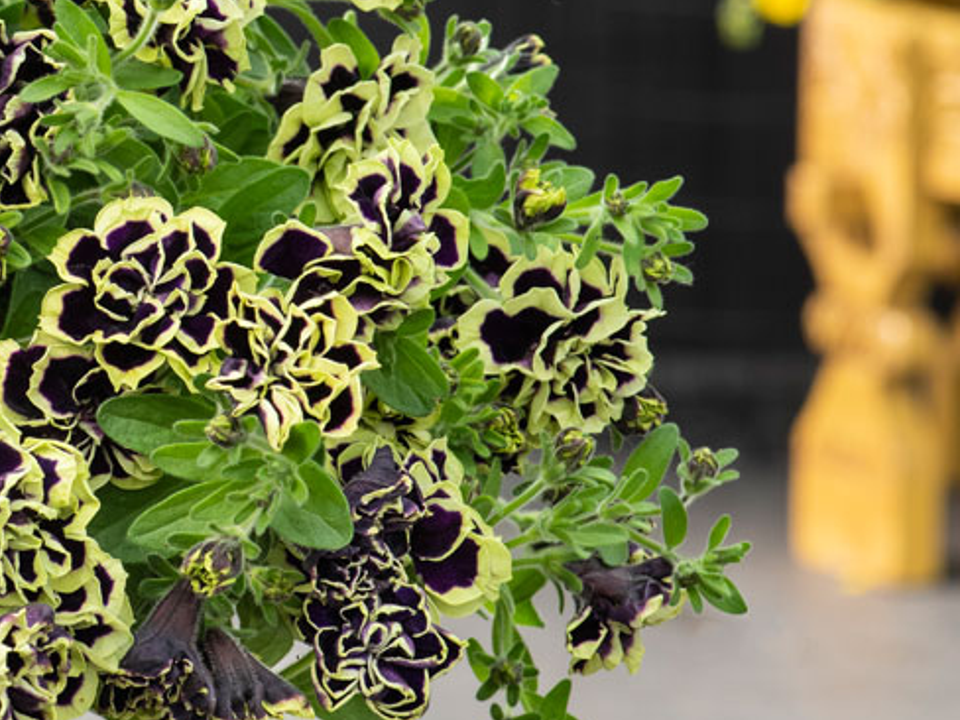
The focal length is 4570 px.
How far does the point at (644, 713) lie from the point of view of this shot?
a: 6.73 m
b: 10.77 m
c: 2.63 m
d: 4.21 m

c: 2.63 m

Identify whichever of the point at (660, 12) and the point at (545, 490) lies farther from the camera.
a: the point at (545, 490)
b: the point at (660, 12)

b: the point at (660, 12)

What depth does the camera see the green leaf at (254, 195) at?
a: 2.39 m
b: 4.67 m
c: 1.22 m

c: 1.22 m

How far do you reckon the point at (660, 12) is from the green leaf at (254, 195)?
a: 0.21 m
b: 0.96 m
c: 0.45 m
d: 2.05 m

d: 2.05 m

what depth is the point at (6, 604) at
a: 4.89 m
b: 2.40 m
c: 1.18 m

c: 1.18 m

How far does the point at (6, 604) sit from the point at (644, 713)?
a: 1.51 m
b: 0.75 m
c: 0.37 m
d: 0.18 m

a: 1.51 m

